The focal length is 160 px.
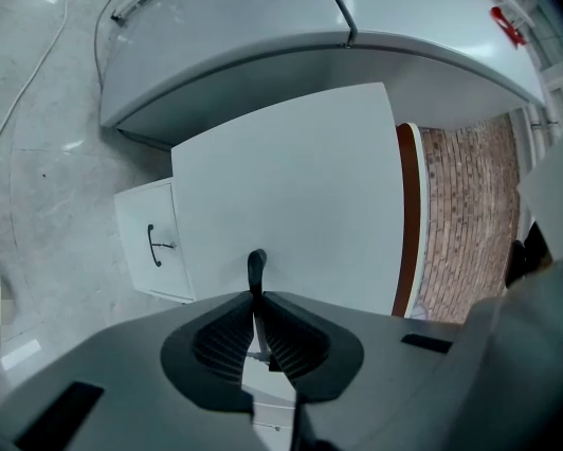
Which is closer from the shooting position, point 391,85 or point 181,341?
point 181,341

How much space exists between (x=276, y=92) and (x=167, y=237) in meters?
0.51

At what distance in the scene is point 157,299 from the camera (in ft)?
1.72

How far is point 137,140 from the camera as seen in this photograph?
42.2 centimetres

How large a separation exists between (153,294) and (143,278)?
0.206 ft

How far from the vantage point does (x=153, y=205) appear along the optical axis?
13.50 inches

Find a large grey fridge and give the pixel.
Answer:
(327, 37)

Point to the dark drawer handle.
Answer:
(255,264)

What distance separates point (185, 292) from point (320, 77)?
0.69 m

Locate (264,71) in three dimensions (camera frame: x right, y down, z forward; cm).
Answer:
(-3.2, -36.2, 28.0)

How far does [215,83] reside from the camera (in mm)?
286

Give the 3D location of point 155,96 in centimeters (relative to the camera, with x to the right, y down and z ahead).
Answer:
(-31.4, -32.3, 25.6)

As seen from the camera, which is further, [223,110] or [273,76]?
[223,110]

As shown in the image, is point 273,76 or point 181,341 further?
point 273,76

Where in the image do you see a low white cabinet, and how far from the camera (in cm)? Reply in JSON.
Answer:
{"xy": [153, 242], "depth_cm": 36.6}

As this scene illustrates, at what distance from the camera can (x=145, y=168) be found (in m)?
0.49

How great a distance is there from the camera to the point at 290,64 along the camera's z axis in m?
0.26

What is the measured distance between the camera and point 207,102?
1.183 feet

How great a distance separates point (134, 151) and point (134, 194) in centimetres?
24.7

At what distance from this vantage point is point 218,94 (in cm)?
33.9
